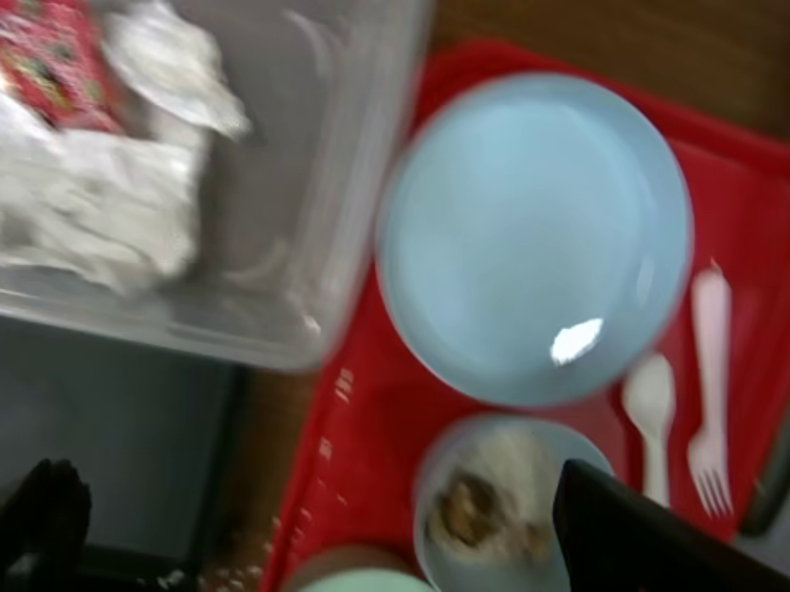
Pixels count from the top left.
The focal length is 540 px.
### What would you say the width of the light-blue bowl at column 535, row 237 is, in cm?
It's about 18.5 centimetres across.

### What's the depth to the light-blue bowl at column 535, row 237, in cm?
Somewhere near 31.6 centimetres.

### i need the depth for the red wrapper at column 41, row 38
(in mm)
I'd say 244 millimetres.

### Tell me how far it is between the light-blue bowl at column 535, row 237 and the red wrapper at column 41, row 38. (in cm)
Just about 27.8 centimetres.

